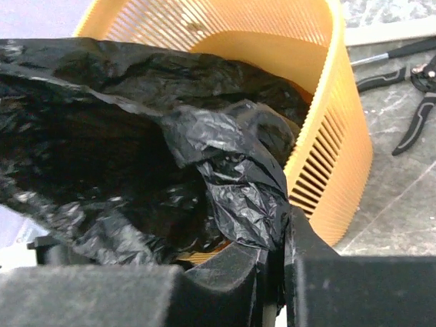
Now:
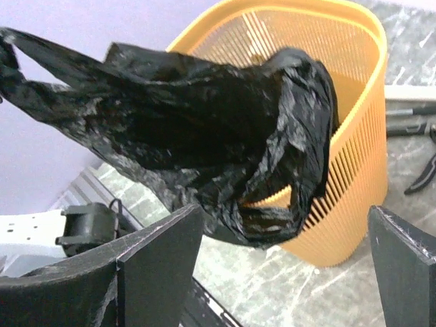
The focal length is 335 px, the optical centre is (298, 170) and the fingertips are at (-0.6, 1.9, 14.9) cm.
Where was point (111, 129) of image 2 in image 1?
[14, 165]
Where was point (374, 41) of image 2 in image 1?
out of view
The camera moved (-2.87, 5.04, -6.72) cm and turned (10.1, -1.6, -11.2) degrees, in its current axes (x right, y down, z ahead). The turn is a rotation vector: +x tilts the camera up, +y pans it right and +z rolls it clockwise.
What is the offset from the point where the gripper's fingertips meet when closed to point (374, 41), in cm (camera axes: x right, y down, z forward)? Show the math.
Same point in image 1: out of view, so can't triangulate
Depth ≈ 31.9 cm
Right of the camera = (x - centre x) * depth / focal length = (374 - 298) * 31.9 / 335 = 7.2 cm
Down from the camera = (y - centre y) * depth / focal length = (41 - 170) * 31.9 / 335 = -12.3 cm
Offset = (right, down, depth) - fingertips = (7.2, -12.3, 31.9) - (-0.6, 1.9, 14.9) = (7.8, -14.2, 17.0) cm
Between the fingers? no
